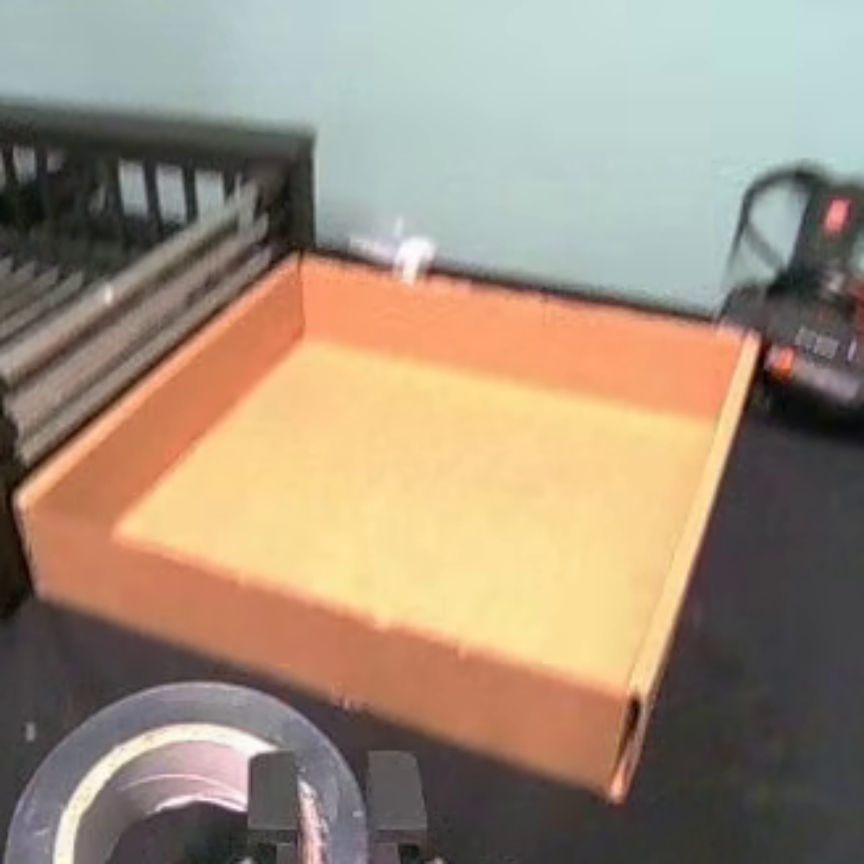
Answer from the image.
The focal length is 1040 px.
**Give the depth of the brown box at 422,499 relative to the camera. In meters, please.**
0.388 m

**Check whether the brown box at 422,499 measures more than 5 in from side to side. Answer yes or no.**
Yes

